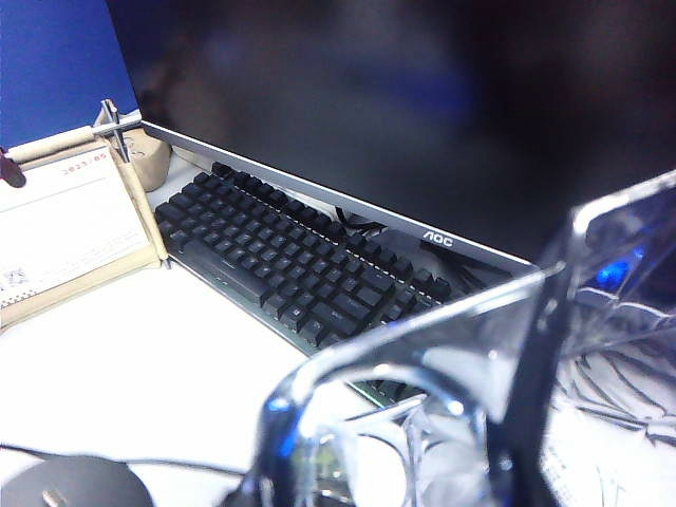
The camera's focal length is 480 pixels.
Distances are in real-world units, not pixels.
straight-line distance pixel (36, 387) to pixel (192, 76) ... 31.3 centimeters.
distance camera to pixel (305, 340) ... 45.0 centimeters.
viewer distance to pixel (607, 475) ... 40.3 centimeters.
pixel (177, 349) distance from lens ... 47.1 centimeters.
